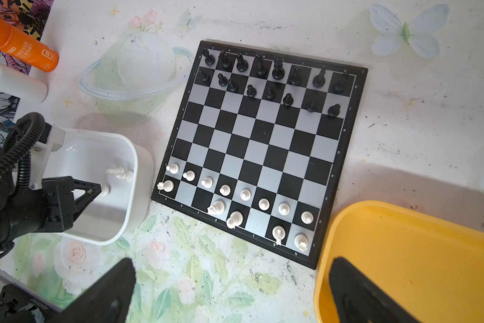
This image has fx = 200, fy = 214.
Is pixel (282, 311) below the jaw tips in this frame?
yes
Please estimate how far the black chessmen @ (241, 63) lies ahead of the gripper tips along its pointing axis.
approx. 0.301 m
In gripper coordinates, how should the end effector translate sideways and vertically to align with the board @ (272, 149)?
right 0.066 m, down 0.050 m
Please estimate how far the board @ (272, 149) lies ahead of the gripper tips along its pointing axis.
approx. 0.223 m
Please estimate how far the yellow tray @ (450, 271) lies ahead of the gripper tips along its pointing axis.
approx. 0.102 m
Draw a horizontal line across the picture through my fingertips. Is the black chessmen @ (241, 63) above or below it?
above
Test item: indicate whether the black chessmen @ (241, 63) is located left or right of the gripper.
right
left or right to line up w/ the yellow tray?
right
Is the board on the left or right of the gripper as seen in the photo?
right
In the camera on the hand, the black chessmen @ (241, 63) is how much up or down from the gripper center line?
up 0.062 m
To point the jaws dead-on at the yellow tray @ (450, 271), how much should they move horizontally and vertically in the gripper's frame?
right 0.281 m, down 0.153 m
